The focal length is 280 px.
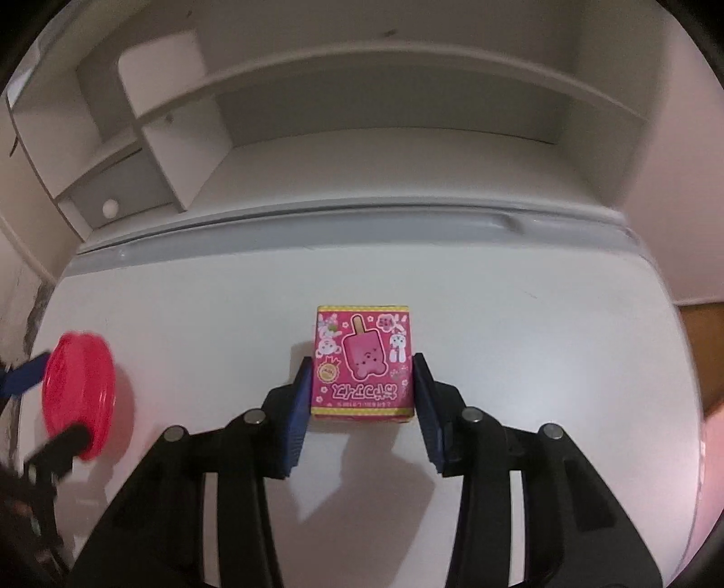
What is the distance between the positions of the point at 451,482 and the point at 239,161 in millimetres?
383

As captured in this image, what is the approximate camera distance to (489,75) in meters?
0.227

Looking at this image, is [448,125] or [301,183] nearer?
[301,183]

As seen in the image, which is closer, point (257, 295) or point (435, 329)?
point (435, 329)

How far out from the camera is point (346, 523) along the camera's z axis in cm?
10.5

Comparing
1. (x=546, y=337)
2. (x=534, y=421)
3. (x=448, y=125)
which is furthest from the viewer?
(x=448, y=125)

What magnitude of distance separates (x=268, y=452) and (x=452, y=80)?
0.373 metres

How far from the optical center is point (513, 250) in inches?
7.39

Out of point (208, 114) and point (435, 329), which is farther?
point (208, 114)

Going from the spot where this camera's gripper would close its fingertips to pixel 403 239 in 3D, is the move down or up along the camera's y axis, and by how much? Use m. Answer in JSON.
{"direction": "up", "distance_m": 0.078}

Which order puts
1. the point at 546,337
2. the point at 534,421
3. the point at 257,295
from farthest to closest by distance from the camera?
the point at 257,295, the point at 546,337, the point at 534,421

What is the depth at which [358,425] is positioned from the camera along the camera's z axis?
13.4cm

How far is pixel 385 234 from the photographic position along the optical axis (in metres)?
0.205

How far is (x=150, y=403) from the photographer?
14.5cm

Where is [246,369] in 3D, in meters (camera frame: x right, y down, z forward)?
(-0.070, 0.044, 0.156)

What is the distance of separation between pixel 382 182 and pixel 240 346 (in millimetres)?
184

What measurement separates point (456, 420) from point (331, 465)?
8.0 centimetres

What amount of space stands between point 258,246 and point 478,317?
0.561ft

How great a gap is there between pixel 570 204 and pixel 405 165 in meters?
0.179

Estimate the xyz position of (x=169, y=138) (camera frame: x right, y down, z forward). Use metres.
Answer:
(-0.201, -0.166, 0.204)

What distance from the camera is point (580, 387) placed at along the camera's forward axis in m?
0.127

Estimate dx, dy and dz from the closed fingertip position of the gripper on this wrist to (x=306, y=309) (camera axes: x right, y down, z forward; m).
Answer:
(-0.036, -0.029, 0.046)

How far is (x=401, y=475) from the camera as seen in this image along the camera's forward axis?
0.118 meters

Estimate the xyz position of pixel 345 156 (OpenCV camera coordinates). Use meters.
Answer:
(-0.018, -0.153, 0.275)

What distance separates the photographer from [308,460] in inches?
4.93

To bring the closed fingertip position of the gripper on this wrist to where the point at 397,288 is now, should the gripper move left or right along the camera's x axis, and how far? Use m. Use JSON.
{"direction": "right", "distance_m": 0.022}

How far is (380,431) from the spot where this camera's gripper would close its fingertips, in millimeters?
34
